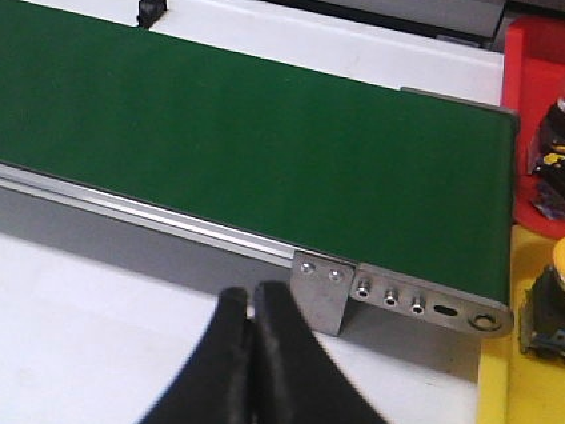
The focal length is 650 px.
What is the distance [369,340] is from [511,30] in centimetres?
32.5

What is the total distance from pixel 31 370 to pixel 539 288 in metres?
0.287

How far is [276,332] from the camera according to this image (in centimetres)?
9.5

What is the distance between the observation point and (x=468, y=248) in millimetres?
358

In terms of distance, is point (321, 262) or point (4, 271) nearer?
point (321, 262)

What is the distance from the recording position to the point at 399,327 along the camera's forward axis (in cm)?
40.6

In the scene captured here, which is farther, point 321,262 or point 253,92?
point 253,92

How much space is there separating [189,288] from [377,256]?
0.410 feet

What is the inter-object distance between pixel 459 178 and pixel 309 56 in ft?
0.768

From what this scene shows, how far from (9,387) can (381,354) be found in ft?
0.684

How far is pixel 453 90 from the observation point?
1.831ft

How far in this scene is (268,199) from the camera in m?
0.368

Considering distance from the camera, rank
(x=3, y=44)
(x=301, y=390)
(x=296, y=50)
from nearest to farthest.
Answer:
(x=301, y=390)
(x=3, y=44)
(x=296, y=50)

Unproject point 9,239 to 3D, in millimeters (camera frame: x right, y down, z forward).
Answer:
(-178, 18, 426)

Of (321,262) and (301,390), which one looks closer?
(301,390)

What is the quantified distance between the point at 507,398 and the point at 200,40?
1.253 feet

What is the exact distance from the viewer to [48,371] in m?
0.368

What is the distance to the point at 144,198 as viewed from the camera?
0.361 metres

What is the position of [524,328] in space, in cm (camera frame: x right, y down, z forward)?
(13.9, 6.7, 39.6)

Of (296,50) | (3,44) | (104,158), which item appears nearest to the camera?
(104,158)

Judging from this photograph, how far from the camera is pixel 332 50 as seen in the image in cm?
58.5

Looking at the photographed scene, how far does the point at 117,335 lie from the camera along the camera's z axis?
385mm

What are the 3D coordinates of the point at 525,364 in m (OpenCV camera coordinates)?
(0.138, 0.086, 0.393)
